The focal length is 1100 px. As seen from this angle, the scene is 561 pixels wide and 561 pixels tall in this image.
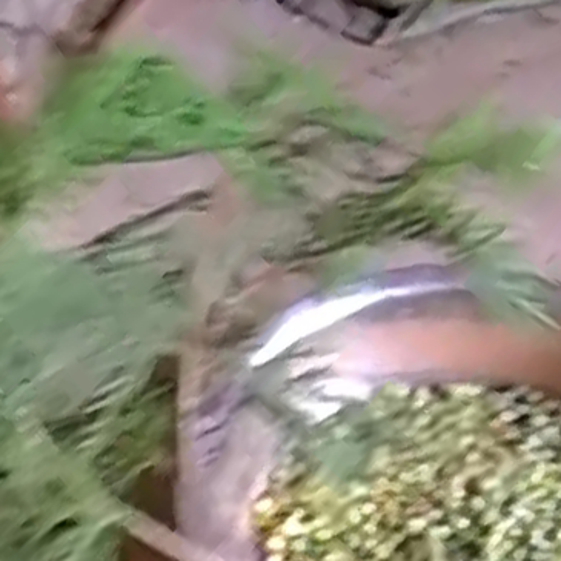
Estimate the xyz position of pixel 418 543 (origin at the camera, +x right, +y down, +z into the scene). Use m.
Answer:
(0.113, 0.213, 0.901)

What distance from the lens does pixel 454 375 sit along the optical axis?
106.5 centimetres

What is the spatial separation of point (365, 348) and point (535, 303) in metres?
0.186

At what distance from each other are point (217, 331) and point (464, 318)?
25.80 inches

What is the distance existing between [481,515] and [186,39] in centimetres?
108.8

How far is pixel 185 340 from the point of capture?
0.396 metres

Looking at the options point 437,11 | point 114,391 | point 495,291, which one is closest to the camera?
point 114,391

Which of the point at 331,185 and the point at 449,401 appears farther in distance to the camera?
the point at 449,401

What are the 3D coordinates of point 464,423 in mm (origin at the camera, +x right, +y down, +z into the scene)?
(168, 130, 1005)

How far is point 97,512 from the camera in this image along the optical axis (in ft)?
1.167

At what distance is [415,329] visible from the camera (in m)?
1.059

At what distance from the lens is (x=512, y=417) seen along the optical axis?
3.341 feet

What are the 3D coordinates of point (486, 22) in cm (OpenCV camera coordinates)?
(29.2, -36.6, 153.6)

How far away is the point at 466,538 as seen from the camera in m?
0.897

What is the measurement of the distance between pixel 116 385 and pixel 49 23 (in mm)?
1249

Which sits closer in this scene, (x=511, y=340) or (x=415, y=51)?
(x=511, y=340)

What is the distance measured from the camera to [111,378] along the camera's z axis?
388 mm

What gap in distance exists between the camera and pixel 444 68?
1514 millimetres

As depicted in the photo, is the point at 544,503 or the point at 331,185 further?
the point at 544,503

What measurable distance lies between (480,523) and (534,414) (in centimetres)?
15.6

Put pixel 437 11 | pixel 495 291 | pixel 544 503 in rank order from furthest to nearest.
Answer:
pixel 437 11, pixel 495 291, pixel 544 503

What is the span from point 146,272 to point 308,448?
0.608m

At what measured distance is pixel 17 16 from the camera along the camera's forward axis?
134.2 centimetres
